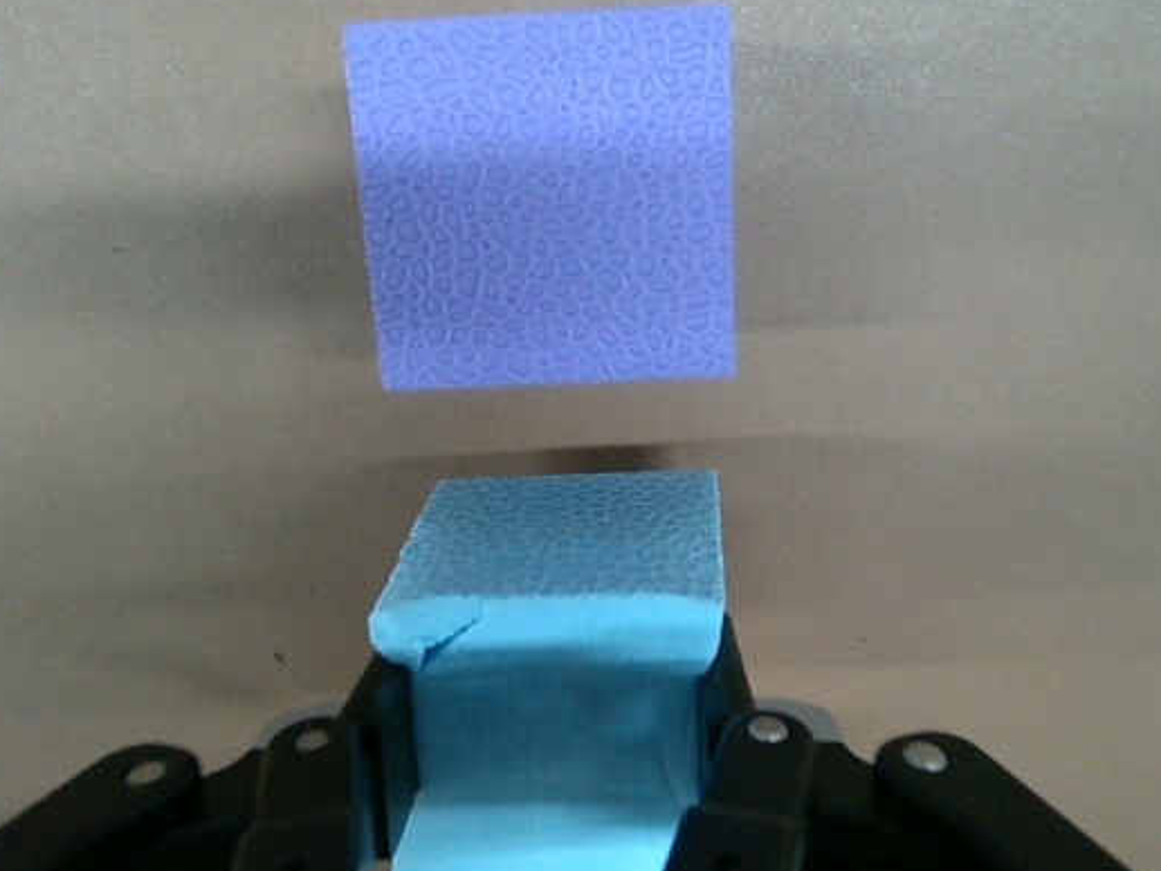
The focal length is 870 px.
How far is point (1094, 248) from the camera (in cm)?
19.4
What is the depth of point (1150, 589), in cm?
21.6
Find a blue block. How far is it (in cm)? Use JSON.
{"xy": [553, 607], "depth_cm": 13.7}
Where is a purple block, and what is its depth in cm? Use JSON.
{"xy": [542, 156], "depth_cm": 12.9}
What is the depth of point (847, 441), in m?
0.206
